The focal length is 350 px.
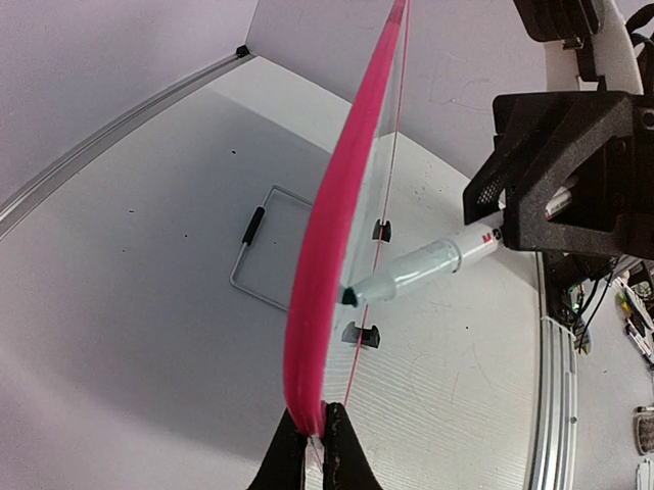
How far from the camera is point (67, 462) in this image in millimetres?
196

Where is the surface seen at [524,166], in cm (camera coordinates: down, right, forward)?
(-2.5, 7.1, 10.4)

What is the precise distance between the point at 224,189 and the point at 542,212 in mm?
390

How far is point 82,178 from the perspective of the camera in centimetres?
35.6

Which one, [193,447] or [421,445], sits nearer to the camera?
[193,447]

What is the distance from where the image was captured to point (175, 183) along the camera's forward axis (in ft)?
1.324

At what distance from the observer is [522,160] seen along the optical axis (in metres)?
0.104

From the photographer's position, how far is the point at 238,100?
547 mm

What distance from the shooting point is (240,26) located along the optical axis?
0.627 metres

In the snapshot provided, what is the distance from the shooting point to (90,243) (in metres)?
0.317

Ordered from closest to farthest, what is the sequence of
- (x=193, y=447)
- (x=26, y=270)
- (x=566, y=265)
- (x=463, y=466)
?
(x=193, y=447)
(x=26, y=270)
(x=463, y=466)
(x=566, y=265)

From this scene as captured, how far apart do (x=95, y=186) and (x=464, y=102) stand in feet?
2.093

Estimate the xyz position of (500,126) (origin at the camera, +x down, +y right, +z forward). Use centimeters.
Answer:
(-5.5, 8.9, 14.9)

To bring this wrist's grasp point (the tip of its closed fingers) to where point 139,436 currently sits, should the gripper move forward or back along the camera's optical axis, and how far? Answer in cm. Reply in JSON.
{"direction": "forward", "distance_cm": 14.4}

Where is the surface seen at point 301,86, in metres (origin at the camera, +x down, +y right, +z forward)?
(-0.304, -0.033, 0.647)

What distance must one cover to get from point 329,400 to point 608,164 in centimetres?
30.7

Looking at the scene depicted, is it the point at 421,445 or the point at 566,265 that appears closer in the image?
the point at 421,445

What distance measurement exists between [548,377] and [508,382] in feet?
0.298

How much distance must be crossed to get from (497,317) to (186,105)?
58.2 centimetres

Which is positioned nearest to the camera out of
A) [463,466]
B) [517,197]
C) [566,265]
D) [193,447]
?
[517,197]

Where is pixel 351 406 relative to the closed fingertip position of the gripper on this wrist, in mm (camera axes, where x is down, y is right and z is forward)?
(118, 33, 229)

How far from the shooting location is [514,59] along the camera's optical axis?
20.09 inches

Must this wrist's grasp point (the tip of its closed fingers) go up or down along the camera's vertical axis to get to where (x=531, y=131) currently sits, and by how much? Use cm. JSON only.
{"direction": "up", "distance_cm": 9.2}

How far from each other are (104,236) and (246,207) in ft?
0.572

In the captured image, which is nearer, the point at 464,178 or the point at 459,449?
the point at 459,449

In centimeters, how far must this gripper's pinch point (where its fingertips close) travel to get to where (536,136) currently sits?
12.3

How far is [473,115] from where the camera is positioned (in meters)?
0.611
